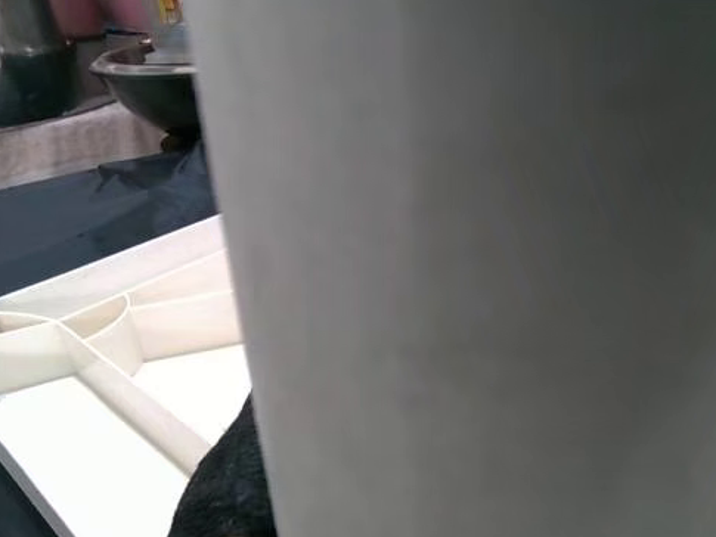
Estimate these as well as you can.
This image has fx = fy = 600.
### Depth estimate for pixel 641,273, please.
A) 3.1 inches
B) 1.8 inches
B

### Give me the direct distance from pixel 641,273 to pixel 112,179.
A) 52.6 inches
B) 25.3 inches
B

### In this picture, how far from the camera is pixel 542,382?
A) 3.7 inches
B) 2.0 inches
C) 7.0 inches
B

